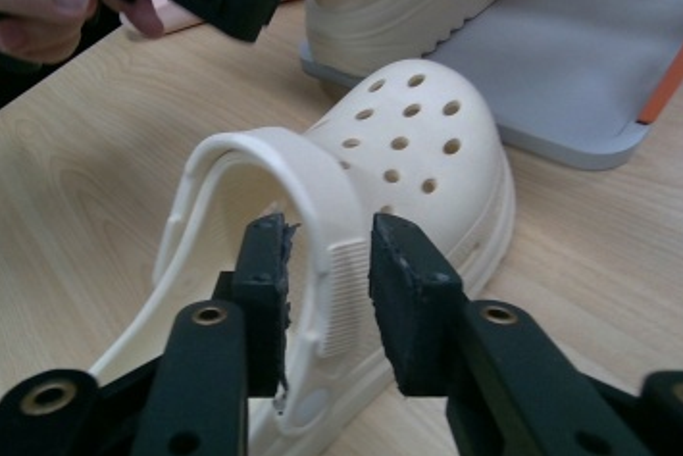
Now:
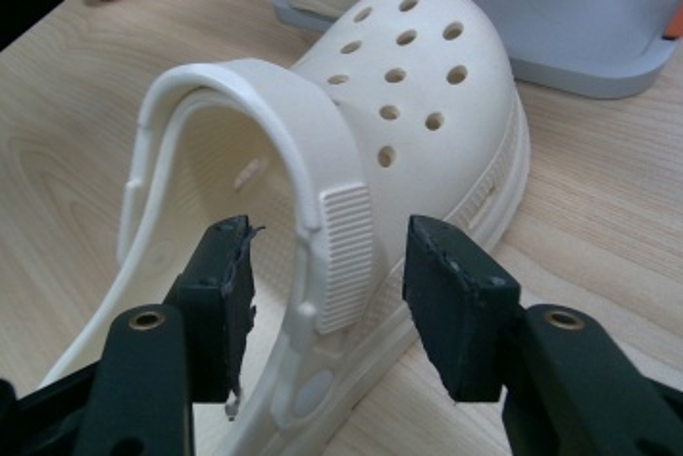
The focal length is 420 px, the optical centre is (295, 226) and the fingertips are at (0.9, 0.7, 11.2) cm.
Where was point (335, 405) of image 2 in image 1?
[329, 420]
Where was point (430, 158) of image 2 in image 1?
[423, 217]
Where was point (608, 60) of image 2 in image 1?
[589, 137]
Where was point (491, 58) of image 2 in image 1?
[483, 134]
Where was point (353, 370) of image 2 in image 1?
[345, 392]
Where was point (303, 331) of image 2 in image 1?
[306, 354]
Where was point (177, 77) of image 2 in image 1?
[219, 142]
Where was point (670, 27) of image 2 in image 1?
[643, 114]
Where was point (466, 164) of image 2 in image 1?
[454, 224]
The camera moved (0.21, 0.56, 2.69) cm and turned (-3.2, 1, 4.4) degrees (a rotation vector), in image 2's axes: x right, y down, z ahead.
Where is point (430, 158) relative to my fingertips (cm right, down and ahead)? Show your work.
Match in image 1: (423, 217)
Lens distortion: small
With the camera's turn undone = (423, 217) rotated by (3.2, -1, -4.4) degrees = (413, 184)
Disparity in y = 184 − 158 = 26 px
Pixels from centre = 184 − 226 = -42 px
Depth = (focal length × move down − pixels from centre × move ahead) ÷ disparity = (420 × 0.56 − (-42) × 2.69) ÷ 26 = (235.2 − (-112.98)) ÷ 26 = 348.18 ÷ 26 = 13.4 cm
Right of the camera = (x − centre x) × depth ÷ focal length = (430 − 295) × 13.4 ÷ 420 = 4.3 cm
Down from the camera = (y − centre y) × depth ÷ focal length = (158 − 226) × 13.4 ÷ 420 = -2.2 cm
Offset = (right, down, depth) − fingertips = (4.3, -2.2, 13.4) − (0.9, 0.7, 11.2) = (3.4, -2.9, 2.2) cm
If I closed now, would that point be between the fingertips? no
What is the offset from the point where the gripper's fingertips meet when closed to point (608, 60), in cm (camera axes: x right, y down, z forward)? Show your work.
Match in image 1: (589, 137)
Lens distortion: small
With the camera's turn undone = (589, 137) rotated by (3.2, -1, -4.4) degrees = (574, 91)
Disparity in x = 574 − 608 = -34 px
Pixels from centre = 574 − 295 = 279 px
Depth = (focal length × move right − pixels from centre × move ahead) ÷ disparity = (420 × 0.21 − 279 × 2.69) ÷ (-34) = (88.2 − 750.51) ÷ (-34) = -662.31 ÷ (-34) = 19.5 cm
Right of the camera ≈ 14.7 cm
Down from the camera ≈ -7.8 cm
Offset = (right, down, depth) − fingertips = (14.7, -7.8, 19.5) − (0.9, 0.7, 11.2) = (13.8, -8.5, 8.3) cm
If I closed now, would that point be between the fingertips? no
